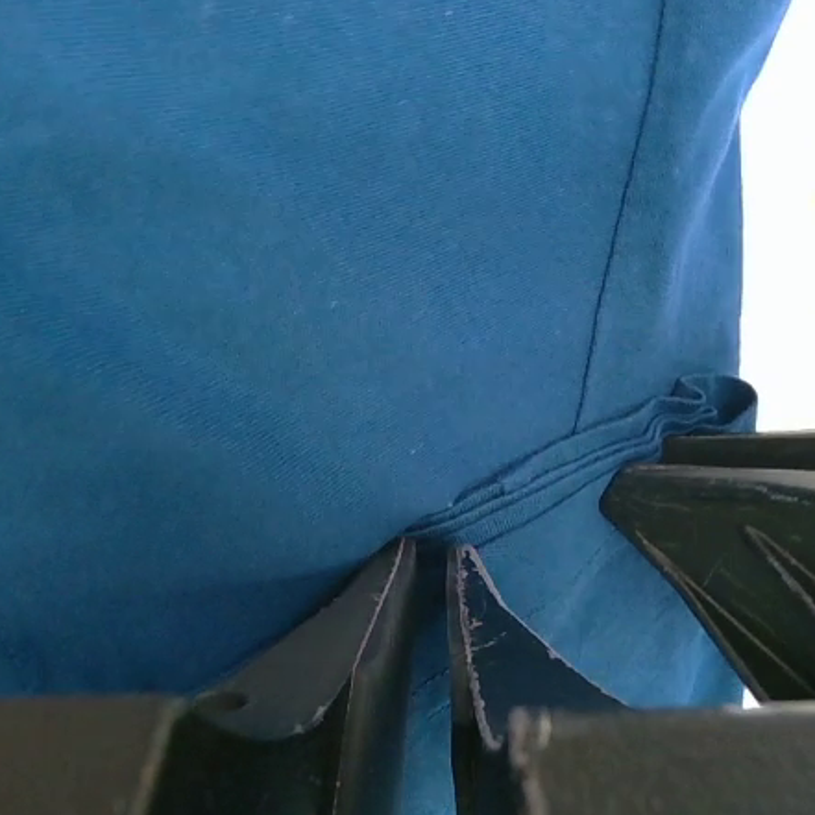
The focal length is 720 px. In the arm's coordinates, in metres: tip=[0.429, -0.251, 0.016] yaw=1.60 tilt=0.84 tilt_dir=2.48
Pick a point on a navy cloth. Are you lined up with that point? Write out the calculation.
Navy cloth: pixel (257, 285)
Where the gripper would land if lowered vertically: (428, 557)
Offset right in the image ~ -0.033 m
Offset up in the image ~ 0.055 m
Image right, in the arm's axes = (cos(yaw), sin(yaw)) = (cos(1.60), sin(1.60)) = (-0.029, 1.000)
Image up, in the arm's axes = (-sin(yaw), cos(yaw)) = (-1.000, -0.029)
Move = offset right * image right + offset up * image up = -0.033 * (-0.029, 1.000) + 0.055 * (-1.000, -0.029) = (-0.054, -0.035) m
New position = tip + move = (0.429, -0.251) + (-0.054, -0.035) = (0.375, -0.286) m
Length of the move = sqrt((-0.054)**2 + (-0.035)**2) = 0.064 m
Lined up (within 0.02 m)? 0.064 >= 0.02, so no
